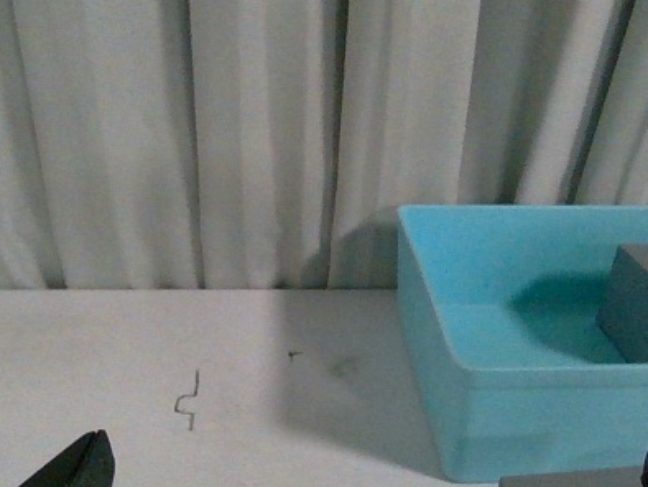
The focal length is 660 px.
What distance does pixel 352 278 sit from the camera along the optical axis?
2.089ft

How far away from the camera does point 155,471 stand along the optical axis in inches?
16.75

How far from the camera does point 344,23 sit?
521mm

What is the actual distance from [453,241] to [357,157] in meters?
0.12

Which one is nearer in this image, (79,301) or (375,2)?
(375,2)

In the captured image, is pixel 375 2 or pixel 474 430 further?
pixel 375 2

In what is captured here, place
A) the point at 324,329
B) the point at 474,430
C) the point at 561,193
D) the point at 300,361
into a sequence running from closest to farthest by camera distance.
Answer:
the point at 474,430, the point at 300,361, the point at 324,329, the point at 561,193

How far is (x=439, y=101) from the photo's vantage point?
1.801 ft

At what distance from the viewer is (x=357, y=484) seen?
16.59 inches

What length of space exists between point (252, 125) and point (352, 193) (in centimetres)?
10.7

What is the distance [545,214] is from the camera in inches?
23.03

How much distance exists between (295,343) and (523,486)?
27.3 cm

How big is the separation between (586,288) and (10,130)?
1.732 ft

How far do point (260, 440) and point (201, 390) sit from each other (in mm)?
72

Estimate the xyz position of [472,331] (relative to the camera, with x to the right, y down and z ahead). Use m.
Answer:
(0.131, 0.078, 0.580)

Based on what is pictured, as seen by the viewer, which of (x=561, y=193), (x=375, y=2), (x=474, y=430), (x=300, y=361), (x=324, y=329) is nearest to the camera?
(x=474, y=430)

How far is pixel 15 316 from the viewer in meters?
0.58

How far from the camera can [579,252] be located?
603 mm

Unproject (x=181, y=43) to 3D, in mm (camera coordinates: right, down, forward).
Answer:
(-110, -153, 518)

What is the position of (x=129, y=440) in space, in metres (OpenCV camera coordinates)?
(-0.138, 0.139, 0.450)

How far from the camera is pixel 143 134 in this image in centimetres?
54.4

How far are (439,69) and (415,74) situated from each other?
0.02m

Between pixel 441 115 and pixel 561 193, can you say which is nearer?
pixel 441 115
